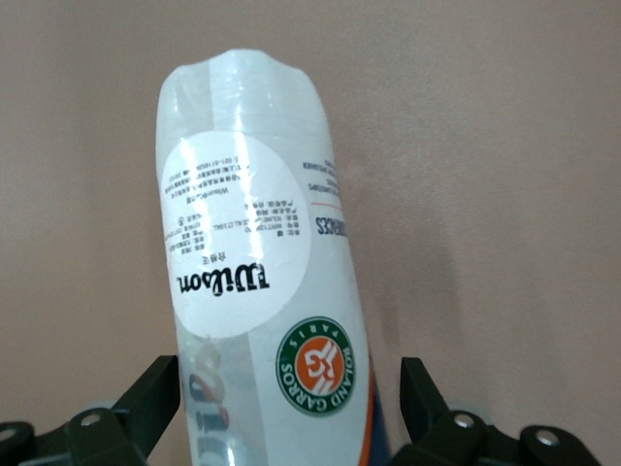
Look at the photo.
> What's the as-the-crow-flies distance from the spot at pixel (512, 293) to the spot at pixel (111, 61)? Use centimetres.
Close to 26.3 cm.
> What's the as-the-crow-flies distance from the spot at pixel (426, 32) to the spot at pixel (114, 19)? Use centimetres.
Close to 19.2 cm.
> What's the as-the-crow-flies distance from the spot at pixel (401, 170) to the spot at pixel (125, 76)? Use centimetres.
Close to 17.7 cm.
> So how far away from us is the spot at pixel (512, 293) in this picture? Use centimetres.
About 16.8 cm from the camera.
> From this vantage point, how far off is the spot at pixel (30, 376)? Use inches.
Close to 8.6 in.
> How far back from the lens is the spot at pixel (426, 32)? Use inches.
Close to 7.5 in.
